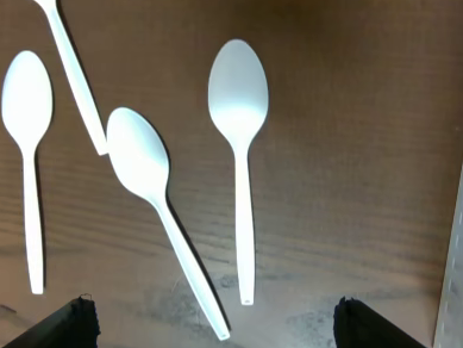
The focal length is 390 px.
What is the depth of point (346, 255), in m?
0.246
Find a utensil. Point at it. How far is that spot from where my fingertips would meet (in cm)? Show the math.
Where the fingertips would meet: at (207, 320), depth ≈ 9.5 cm
Utensil: at (238, 91), depth ≈ 24.2 cm
Ahead = object depth − fingertip depth = 24.2 − 9.5 = 14.7 cm
Right of the fingertips ≈ 1.8 cm
Down from the fingertips ≈ -9.1 cm
Total distance = √(ahead² + right² + down²) = √(14.7² + 1.8² + (-9.1)²) = 17.4 cm
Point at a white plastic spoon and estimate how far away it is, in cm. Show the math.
Position in the image: (26, 88)
Edge pixels: (26, 51), (26, 255)
Size in pixels = 255 − 51 = 204 px
True size ≈ 14.2 cm
Depth = focal length × true size ÷ size in pixels = 390 × 14.2 ÷ 204 = 27.1 cm
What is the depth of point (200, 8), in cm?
24.1
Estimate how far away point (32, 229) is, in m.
0.274
